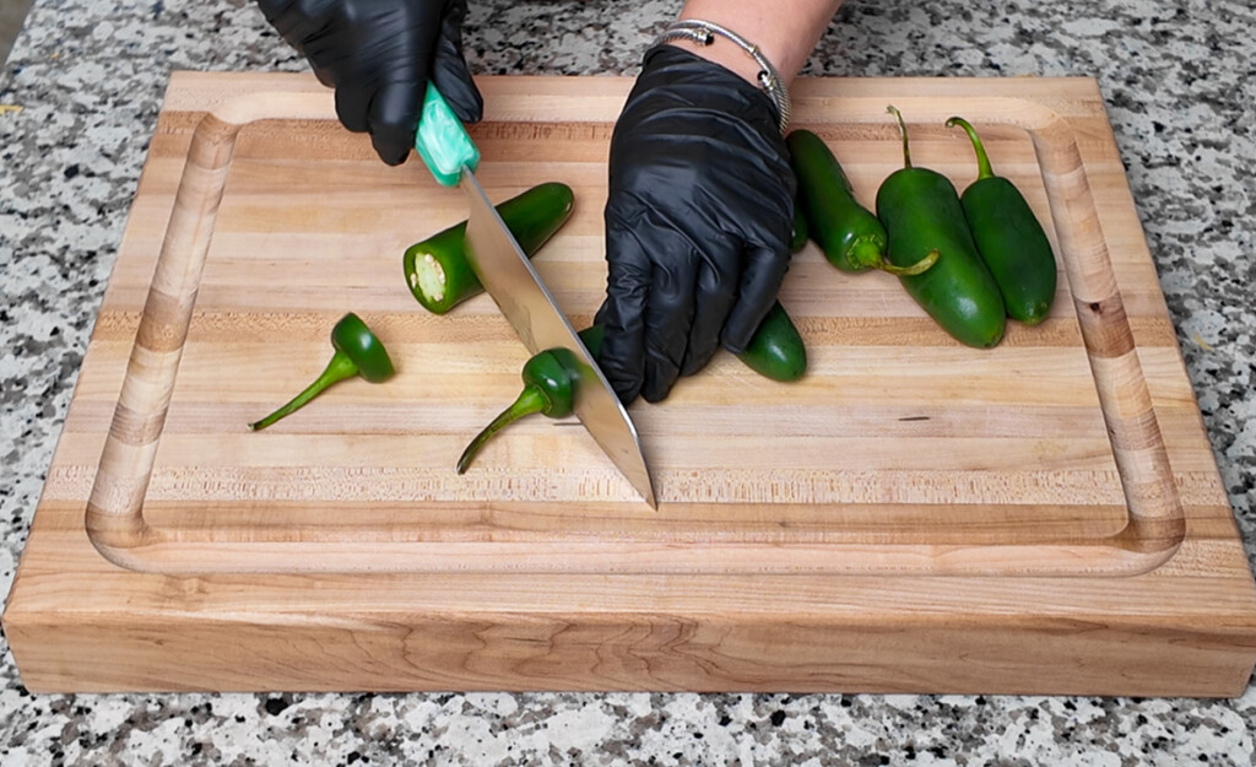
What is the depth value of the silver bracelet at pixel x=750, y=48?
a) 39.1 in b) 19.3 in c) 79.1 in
a

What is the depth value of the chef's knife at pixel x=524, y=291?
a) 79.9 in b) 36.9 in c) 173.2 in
b

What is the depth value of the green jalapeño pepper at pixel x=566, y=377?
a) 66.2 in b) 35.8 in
b

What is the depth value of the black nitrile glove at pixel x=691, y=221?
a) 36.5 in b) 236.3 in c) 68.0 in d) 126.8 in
a

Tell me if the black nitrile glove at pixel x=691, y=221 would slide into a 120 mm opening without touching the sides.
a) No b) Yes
b

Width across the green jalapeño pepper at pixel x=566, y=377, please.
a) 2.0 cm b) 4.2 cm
b

